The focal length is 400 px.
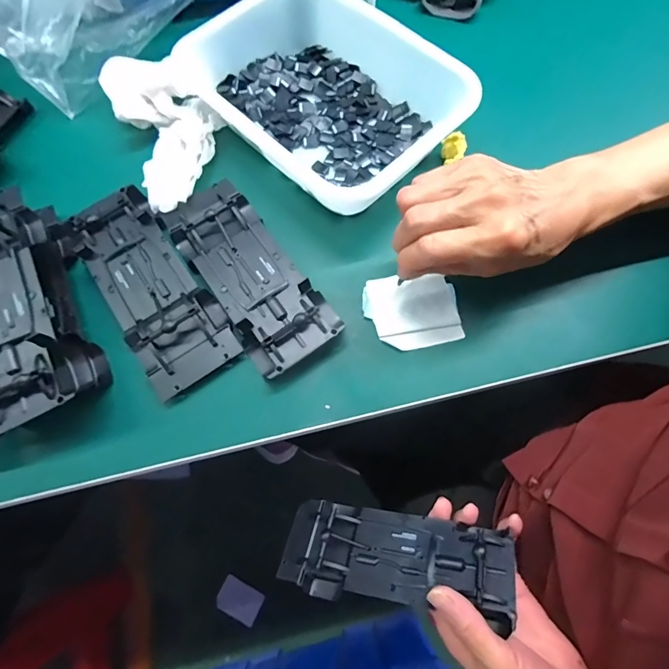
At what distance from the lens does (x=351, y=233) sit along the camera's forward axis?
0.365 meters

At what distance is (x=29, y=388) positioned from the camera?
10.73 inches

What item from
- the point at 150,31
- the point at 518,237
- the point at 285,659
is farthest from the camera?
the point at 285,659

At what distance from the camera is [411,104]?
397 millimetres

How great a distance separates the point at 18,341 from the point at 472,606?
1.231ft

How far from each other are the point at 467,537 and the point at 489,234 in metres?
0.239

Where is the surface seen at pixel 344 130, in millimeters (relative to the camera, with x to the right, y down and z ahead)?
(10, -207, 402)

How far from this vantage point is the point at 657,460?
0.271m

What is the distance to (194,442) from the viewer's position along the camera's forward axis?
0.306 metres

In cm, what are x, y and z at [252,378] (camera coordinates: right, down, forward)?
(-6.6, 3.6, 32.2)

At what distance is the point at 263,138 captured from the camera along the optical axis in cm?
33.1

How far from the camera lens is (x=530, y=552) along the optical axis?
341mm

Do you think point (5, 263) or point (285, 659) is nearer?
point (5, 263)

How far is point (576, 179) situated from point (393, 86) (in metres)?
0.215

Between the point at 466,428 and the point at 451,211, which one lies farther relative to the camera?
the point at 466,428

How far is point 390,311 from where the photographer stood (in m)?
0.338

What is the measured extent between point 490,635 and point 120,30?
2.030ft

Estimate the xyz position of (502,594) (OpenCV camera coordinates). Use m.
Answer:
(0.120, 0.186, 0.283)

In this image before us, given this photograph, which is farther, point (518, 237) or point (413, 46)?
point (413, 46)

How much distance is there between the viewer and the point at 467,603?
27.6 centimetres

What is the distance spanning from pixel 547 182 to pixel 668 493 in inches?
8.57

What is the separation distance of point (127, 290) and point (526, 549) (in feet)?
1.333

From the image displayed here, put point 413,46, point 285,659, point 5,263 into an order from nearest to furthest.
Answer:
point 5,263 → point 413,46 → point 285,659
